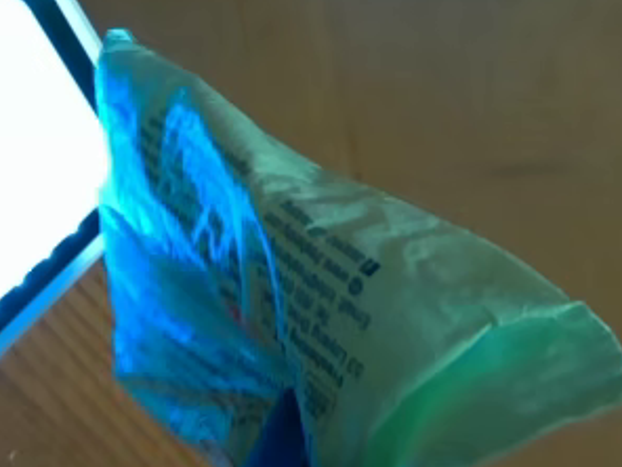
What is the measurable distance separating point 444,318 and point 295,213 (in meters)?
0.024

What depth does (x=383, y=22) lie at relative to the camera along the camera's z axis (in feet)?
0.732

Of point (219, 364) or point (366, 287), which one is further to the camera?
point (219, 364)

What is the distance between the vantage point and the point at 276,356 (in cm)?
9.0

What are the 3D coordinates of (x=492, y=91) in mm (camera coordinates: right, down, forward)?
(63, -49, 229)

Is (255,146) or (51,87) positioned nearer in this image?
(255,146)

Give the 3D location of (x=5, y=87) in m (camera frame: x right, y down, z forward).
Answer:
(-0.068, -0.033, 0.156)

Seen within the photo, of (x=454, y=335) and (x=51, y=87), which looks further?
(x=51, y=87)

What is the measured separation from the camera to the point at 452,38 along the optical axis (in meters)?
0.220

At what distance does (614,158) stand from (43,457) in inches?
9.22

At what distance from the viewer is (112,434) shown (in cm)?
29.8

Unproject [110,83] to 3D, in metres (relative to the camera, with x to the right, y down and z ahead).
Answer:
(-0.033, -0.025, 0.114)

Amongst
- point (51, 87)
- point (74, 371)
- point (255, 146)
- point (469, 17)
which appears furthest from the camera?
point (74, 371)

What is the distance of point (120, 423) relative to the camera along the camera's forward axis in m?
0.302

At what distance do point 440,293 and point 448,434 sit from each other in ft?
0.050

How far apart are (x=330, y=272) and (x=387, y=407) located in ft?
0.057

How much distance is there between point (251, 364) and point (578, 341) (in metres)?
0.043

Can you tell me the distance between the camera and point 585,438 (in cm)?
34.5

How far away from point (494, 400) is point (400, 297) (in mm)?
15

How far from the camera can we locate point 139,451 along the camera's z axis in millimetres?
312

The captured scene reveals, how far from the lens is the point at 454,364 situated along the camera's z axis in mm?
75

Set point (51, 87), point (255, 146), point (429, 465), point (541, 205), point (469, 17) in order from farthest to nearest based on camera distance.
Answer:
point (541, 205) → point (469, 17) → point (51, 87) → point (255, 146) → point (429, 465)

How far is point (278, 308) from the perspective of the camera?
87mm
